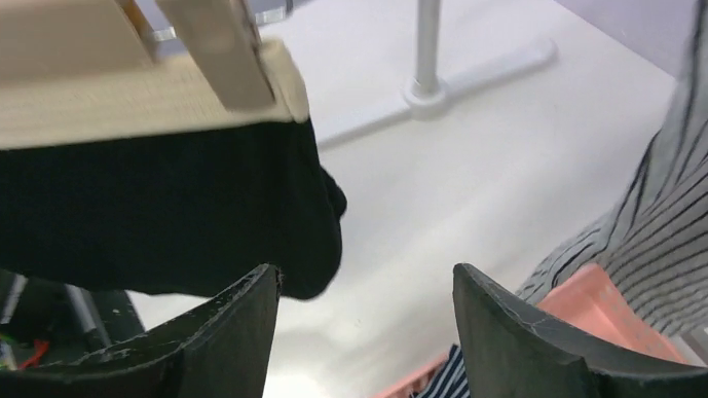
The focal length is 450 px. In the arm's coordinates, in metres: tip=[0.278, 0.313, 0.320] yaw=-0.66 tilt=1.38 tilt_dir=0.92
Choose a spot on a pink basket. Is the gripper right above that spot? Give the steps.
Pink basket: pixel (587, 302)
Spot straight below the gripper: (391, 393)
Gap right in the picture ~ 0.199 m
Gap up in the picture ~ 0.082 m
Picture right, in the arm's axes = (cos(yaw), sin(yaw)) = (cos(-0.66), sin(-0.66)) = (0.790, -0.613)
Picture up, in the arm's axes = (-sin(yaw), cos(yaw)) = (0.613, 0.790)
Move = gap right * picture right + gap up * picture up = 0.199 * (0.790, -0.613) + 0.082 * (0.613, 0.790) = (0.207, -0.057) m
New position = tip + move = (0.278, 0.313) + (0.207, -0.057) = (0.485, 0.256) m
Distance to move = sqrt(0.207**2 + (-0.057)**2) = 0.215 m
Lined up (within 0.02 m)? 0.215 >= 0.02, so no
